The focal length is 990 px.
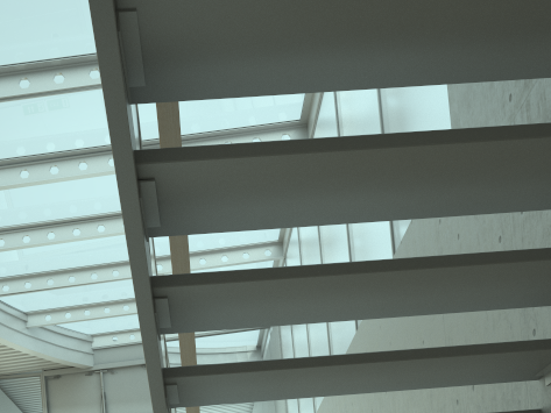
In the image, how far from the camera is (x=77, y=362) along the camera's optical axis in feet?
54.5

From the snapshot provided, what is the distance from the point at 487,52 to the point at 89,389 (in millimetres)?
14958

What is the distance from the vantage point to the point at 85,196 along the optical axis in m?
11.9

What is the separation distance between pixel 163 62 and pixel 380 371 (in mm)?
1546

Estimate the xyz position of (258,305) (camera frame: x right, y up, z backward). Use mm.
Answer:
(-56, -311, -3387)

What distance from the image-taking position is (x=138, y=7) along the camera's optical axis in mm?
2457

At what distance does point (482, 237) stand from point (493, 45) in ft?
7.43

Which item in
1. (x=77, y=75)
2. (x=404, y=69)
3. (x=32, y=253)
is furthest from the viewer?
(x=32, y=253)

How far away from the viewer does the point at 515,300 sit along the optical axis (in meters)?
3.61

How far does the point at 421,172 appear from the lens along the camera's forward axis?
2978 mm

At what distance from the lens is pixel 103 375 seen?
1701cm

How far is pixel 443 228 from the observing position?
565 cm

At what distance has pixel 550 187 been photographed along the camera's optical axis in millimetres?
3163

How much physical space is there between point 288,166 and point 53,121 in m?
7.71

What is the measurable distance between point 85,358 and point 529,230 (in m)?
13.5

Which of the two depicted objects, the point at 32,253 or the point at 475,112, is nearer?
the point at 475,112

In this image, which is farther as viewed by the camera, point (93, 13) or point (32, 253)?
point (32, 253)

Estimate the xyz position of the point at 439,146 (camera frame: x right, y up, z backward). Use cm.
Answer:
(43, 14, -284)

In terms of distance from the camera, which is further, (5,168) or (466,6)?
(5,168)

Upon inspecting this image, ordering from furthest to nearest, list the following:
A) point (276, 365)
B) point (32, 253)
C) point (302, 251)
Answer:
point (32, 253), point (302, 251), point (276, 365)

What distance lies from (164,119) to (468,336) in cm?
209

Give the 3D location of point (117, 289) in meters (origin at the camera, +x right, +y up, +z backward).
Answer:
(-2.33, -1.15, -15.12)

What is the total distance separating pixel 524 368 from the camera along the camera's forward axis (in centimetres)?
389
